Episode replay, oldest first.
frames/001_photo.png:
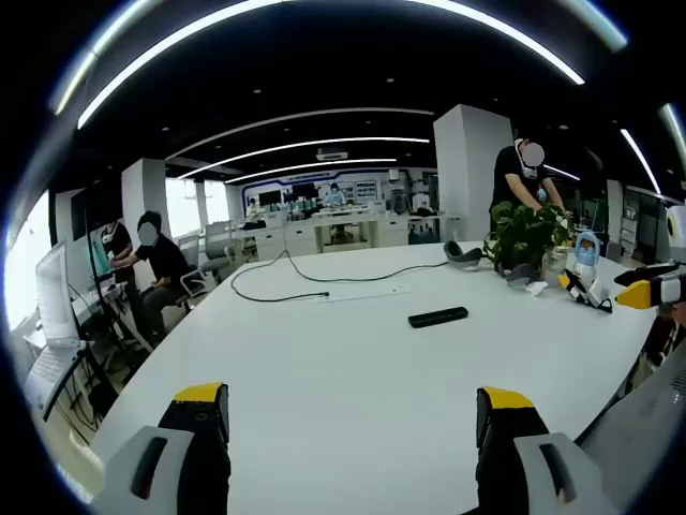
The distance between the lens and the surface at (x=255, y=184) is 453.7 cm.
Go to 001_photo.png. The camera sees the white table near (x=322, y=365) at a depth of 39.1 cm.
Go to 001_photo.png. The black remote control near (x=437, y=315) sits 49.6 cm from the camera.
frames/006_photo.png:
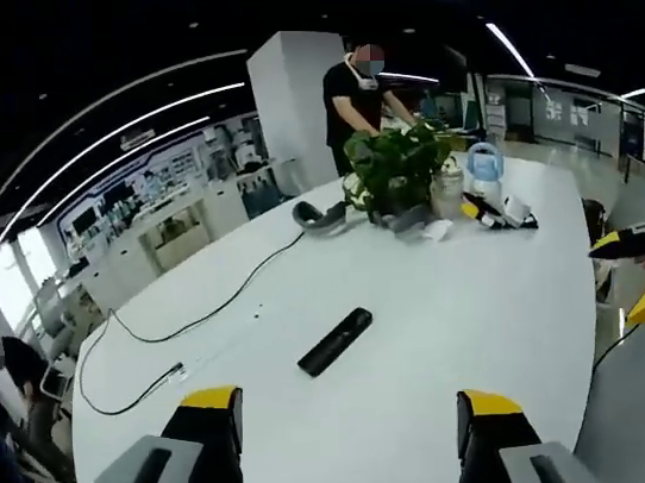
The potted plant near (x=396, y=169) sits 62.5 cm from the camera.
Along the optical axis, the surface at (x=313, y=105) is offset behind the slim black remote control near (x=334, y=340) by 185.8 cm.
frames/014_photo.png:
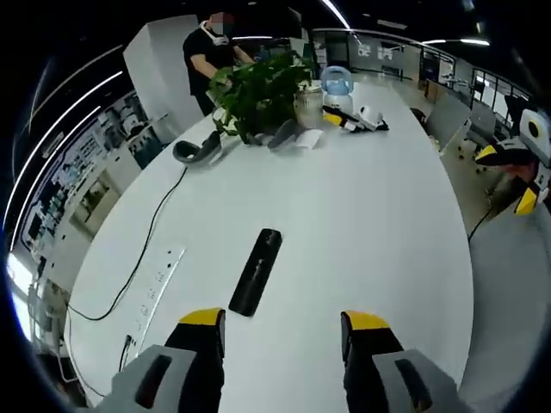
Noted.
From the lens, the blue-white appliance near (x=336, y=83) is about 47.6 cm away.
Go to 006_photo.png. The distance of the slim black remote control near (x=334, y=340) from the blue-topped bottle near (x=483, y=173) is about 61.8 cm.
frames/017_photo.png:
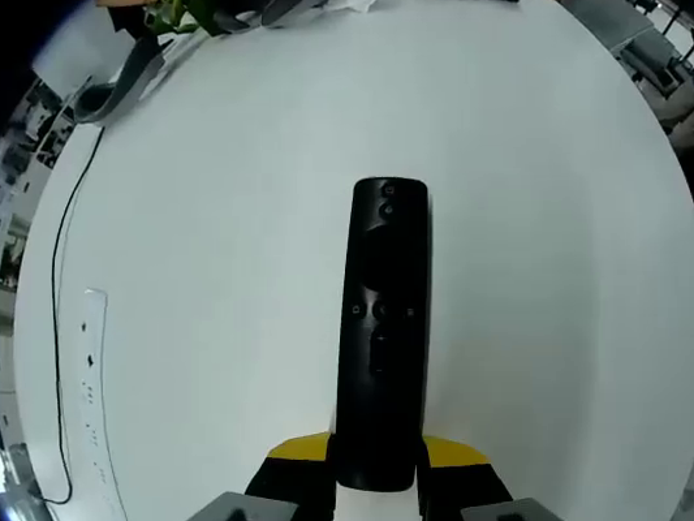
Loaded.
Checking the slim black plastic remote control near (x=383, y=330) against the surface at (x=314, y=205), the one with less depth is the slim black plastic remote control near (x=383, y=330).
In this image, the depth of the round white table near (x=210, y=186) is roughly 16.9 cm.
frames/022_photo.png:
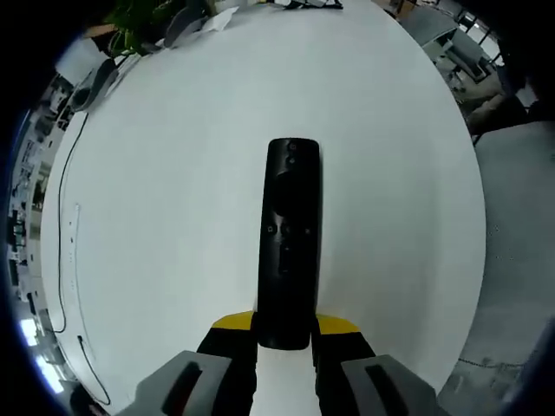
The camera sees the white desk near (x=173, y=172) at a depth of 13.9 cm.
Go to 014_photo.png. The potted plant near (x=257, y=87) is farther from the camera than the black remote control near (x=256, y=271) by 12.9 cm.
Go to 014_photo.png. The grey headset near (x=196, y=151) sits 52.2 cm from the camera.
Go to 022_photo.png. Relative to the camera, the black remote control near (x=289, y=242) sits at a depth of 10.7 cm.
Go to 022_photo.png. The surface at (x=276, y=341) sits 9.6 cm from the camera.
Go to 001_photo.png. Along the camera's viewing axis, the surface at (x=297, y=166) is 443.4 cm out.
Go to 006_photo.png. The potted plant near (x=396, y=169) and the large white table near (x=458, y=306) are 39.5 cm apart.
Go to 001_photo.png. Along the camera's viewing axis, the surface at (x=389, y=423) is 25.8 cm out.
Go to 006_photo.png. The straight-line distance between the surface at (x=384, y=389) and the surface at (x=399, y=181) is 51.4 cm.
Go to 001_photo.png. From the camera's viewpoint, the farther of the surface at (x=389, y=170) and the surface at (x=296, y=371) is the surface at (x=389, y=170).
